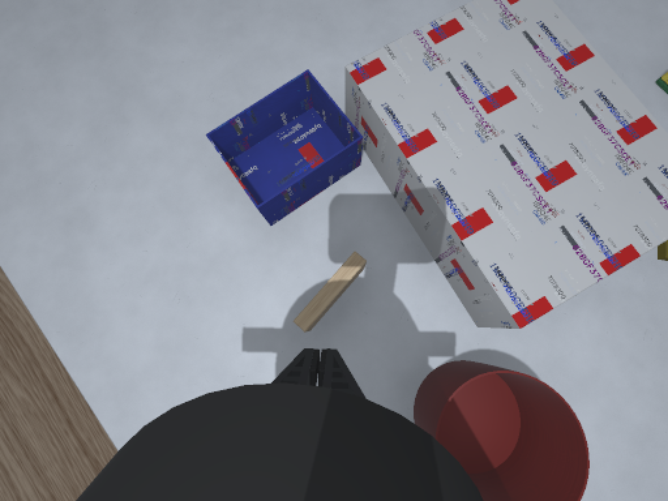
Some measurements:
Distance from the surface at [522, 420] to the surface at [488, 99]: 27cm
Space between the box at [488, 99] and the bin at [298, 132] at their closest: 1cm
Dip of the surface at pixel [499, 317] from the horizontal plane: 90°
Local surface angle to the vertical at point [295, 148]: 90°
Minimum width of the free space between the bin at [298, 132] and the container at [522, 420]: 20cm
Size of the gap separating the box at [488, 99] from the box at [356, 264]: 6cm
